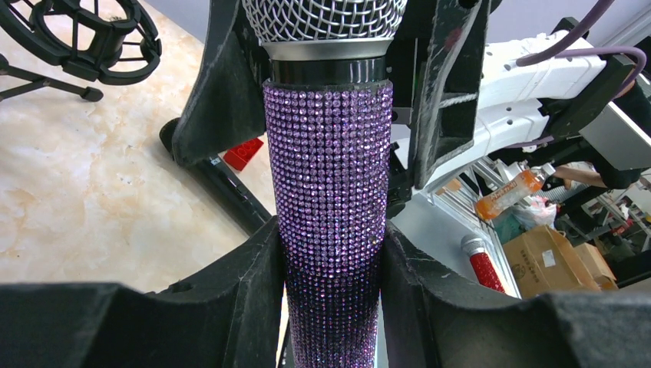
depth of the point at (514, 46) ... 13.3 in
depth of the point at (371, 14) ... 3.3 in
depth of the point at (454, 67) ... 6.2 in
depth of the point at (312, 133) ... 3.6 in
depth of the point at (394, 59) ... 7.0 in
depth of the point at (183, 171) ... 16.1 in
